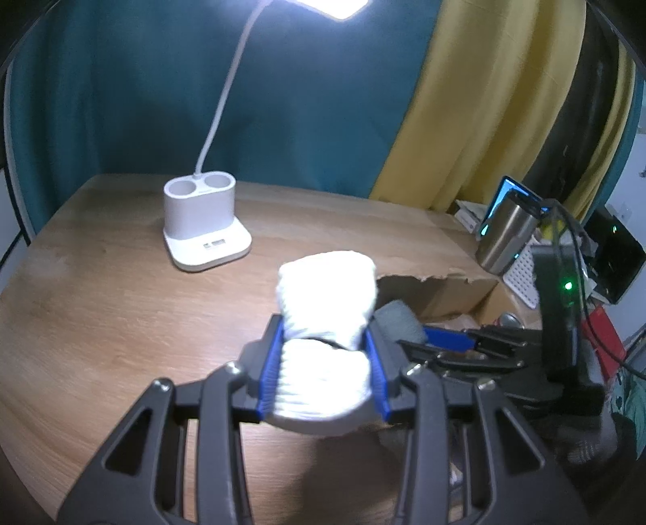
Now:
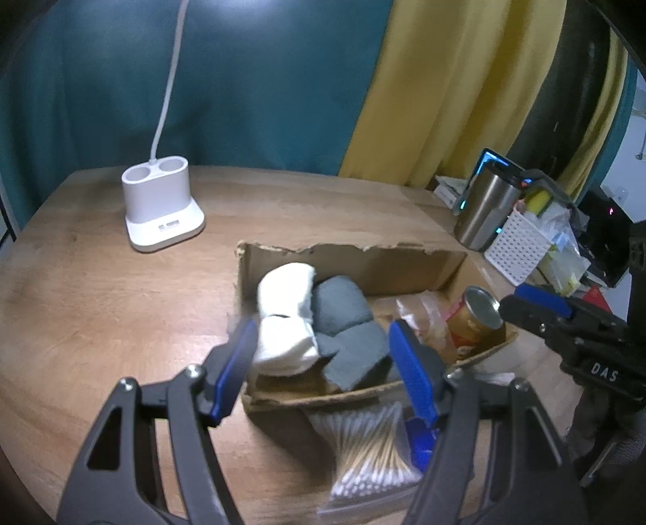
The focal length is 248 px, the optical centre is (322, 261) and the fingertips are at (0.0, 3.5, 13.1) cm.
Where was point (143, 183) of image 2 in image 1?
[189, 199]
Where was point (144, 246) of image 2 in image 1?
[189, 265]
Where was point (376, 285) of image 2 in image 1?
[423, 310]
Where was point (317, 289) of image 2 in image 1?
[375, 314]
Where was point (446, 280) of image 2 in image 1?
[477, 304]
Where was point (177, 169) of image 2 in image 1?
[224, 187]
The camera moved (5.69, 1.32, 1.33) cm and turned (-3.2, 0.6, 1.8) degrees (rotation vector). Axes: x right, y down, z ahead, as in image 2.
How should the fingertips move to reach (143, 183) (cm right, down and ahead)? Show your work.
In image 1: (189, 199)
Lens distortion: too large to triangulate
Estimated depth ~ 21.7 cm
Right of the camera ~ -20.3 cm
Down from the camera ~ -8.9 cm
Offset = (right, down, depth) - fingertips = (-20.3, -8.9, 21.7) - (0.0, 3.5, 13.1) = (-20.3, -12.4, 8.6) cm
Between the fingers? no
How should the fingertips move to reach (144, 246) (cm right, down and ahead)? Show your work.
In image 1: (189, 265)
Lens distortion: too large to triangulate
Estimated depth ~ 22.7 cm
Right of the camera ~ -20.1 cm
Down from the camera ~ -1.7 cm
Offset = (right, down, depth) - fingertips = (-20.1, -1.7, 22.7) - (0.0, 3.5, 13.1) = (-20.1, -5.2, 9.6) cm
Between the fingers? no
